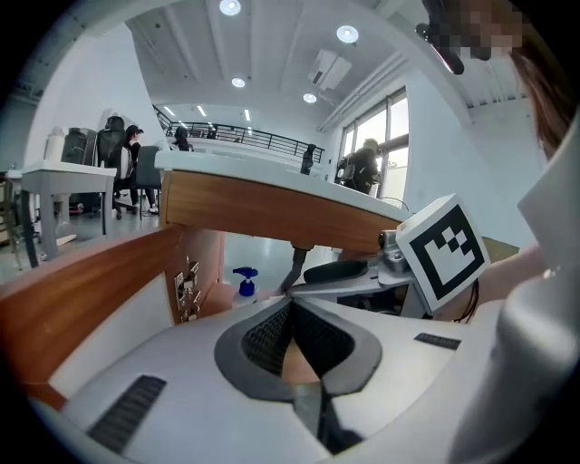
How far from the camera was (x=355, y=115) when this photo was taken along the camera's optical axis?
3970mm

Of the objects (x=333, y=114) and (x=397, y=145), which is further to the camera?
(x=333, y=114)

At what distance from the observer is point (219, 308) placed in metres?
0.324

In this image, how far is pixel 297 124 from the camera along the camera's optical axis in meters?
5.578

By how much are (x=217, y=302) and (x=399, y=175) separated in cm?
380.8

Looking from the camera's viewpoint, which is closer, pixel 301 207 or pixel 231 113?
pixel 301 207

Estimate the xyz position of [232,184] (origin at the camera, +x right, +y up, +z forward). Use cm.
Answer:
(-7.5, 5.8, 16.2)

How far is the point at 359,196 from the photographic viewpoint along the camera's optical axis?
0.661 feet

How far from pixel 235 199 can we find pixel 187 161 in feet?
0.280

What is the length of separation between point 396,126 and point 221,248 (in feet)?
14.981

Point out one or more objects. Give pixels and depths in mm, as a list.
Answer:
- bottle [242,283]: 257 mm

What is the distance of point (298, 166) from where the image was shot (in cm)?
594.3

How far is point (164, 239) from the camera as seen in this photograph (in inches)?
4.95

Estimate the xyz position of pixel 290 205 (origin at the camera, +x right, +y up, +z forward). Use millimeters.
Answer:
(-1, 33, 184)

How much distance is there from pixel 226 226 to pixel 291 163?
643.5 centimetres

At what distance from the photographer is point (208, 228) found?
167 millimetres

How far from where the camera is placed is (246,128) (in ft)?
17.900
